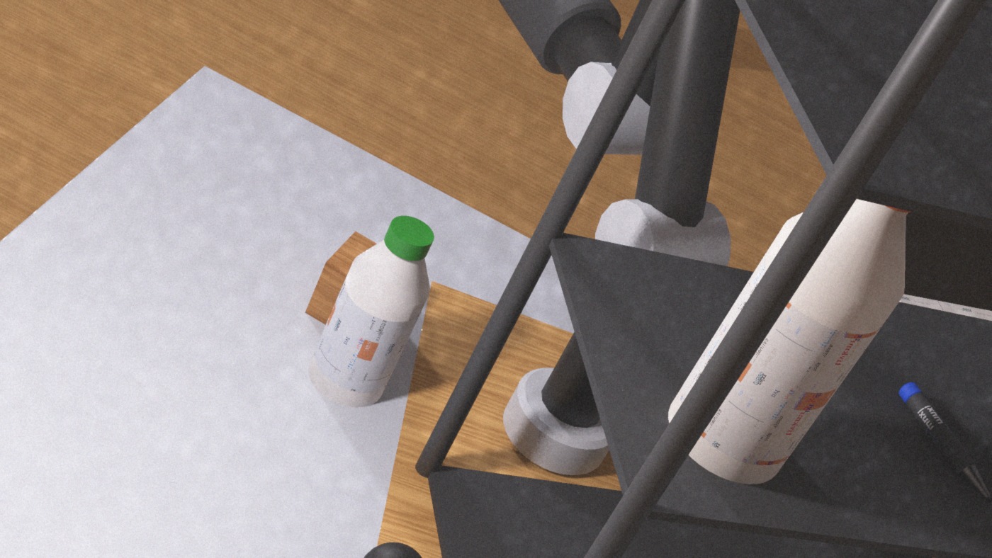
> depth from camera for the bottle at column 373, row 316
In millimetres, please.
1031 mm
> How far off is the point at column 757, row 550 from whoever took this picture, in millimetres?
1118 mm
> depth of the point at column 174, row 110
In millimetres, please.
1263 mm
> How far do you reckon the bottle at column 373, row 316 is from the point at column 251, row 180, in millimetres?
252 mm
